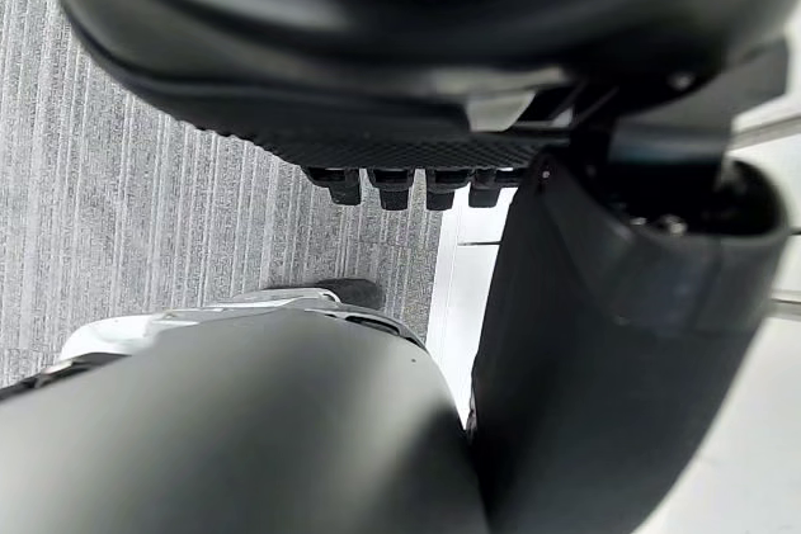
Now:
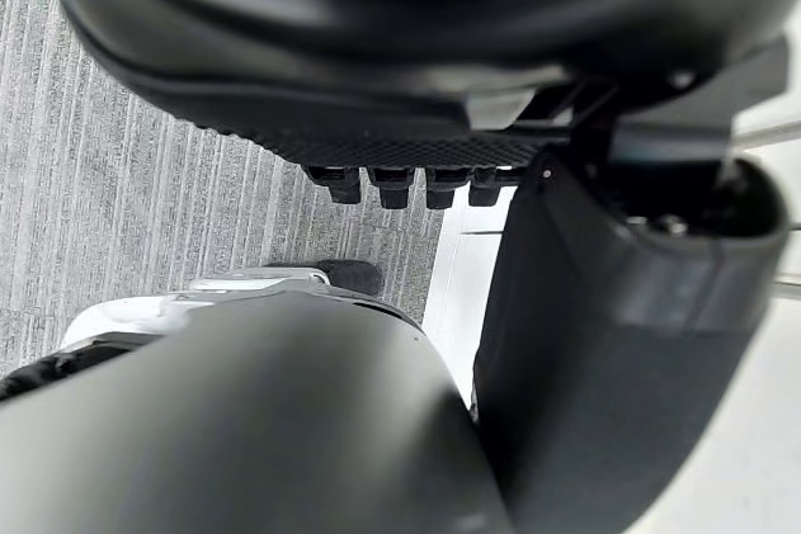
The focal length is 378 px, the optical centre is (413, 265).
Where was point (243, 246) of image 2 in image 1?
[241, 271]
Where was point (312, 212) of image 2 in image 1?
[308, 233]
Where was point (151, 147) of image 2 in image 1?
[147, 181]
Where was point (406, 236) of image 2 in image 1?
[404, 250]
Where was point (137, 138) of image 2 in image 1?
[133, 173]
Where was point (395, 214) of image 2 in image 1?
[392, 227]
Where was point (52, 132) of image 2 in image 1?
[51, 172]
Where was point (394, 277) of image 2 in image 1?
[395, 292]
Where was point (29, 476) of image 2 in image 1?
out of view
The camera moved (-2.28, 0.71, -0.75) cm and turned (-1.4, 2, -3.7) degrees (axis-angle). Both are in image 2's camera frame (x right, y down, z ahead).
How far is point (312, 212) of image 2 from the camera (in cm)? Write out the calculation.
Match in image 1: (308, 233)
Lens distortion: small
With the camera's turn undone = (308, 233) rotated by (1.4, -2, 3.7) degrees = (296, 216)
Parallax in x = 296 - 312 = -16 px
Pixels from centre = 296 - 413 = -117 px
Depth = (focal length * move right - pixels from centre * move ahead) / parallax = (378 * (-2.28) - (-117) * (-0.75)) / (-16) = (-861.84 - 87.75) / (-16) = -949.59 / (-16) = 59.3 cm
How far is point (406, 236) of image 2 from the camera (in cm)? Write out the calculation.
Match in image 1: (404, 250)
Lens distortion: small
With the camera's turn undone = (404, 250) rotated by (1.4, -2, 3.7) degrees = (392, 240)
Parallax in x = 392 - 406 = -14 px
Pixels from centre = 392 - 413 = -21 px
Depth = (focal length * move right - pixels from centre * move ahead) / parallax = (378 * (-2.28) - (-21) * (-0.75)) / (-14) = (-861.84 - 15.75) / (-14) = -877.59 / (-14) = 62.7 cm
